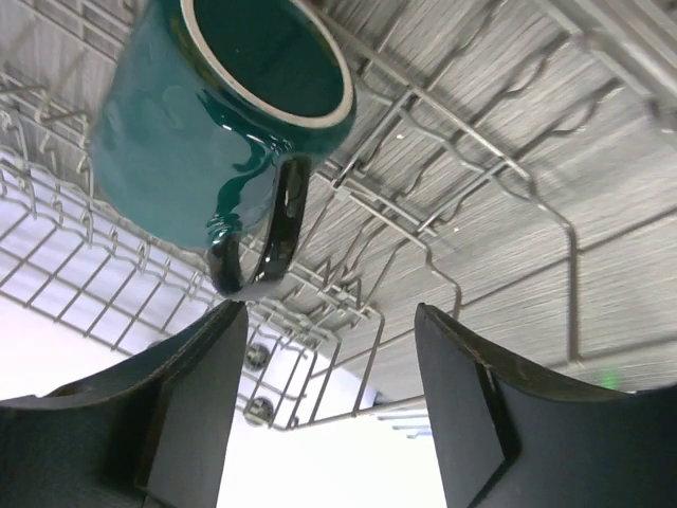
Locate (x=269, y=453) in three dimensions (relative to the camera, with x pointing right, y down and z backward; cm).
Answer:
(-8.3, 23.2, -48.6)

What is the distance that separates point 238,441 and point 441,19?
1.501 ft

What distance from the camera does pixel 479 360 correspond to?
0.09m

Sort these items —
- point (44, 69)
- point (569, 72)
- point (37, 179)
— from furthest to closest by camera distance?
point (37, 179) > point (44, 69) > point (569, 72)

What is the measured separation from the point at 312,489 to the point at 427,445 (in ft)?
0.67

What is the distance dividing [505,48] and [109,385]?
182 mm

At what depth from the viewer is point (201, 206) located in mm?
163

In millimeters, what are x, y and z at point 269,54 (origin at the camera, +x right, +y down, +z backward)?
(-25, -71, -144)

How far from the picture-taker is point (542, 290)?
0.902ft

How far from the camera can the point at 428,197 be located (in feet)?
0.80

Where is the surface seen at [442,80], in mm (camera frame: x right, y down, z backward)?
(47, -80, -189)

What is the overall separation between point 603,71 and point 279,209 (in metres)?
0.14

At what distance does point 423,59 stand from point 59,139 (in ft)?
0.94

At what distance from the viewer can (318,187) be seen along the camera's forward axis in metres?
0.27

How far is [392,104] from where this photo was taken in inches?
8.05

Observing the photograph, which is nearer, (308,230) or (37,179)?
(308,230)

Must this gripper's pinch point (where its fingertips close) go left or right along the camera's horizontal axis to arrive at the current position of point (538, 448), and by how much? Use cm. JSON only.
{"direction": "right", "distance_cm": 3.2}

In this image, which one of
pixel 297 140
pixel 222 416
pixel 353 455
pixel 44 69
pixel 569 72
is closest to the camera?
pixel 222 416

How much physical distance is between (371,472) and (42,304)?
0.44 metres

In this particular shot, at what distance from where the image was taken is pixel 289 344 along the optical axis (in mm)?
486

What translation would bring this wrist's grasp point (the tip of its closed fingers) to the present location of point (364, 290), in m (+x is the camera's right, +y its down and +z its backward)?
(0.024, 0.010, -0.198)

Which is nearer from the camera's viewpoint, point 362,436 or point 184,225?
point 184,225

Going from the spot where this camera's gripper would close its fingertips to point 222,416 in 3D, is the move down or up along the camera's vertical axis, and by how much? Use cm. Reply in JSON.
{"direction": "down", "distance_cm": 2.6}

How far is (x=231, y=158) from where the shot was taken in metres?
0.14

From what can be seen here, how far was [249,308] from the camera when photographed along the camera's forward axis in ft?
1.47

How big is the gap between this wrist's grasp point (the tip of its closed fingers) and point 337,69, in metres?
0.09

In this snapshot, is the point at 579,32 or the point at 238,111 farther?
the point at 579,32
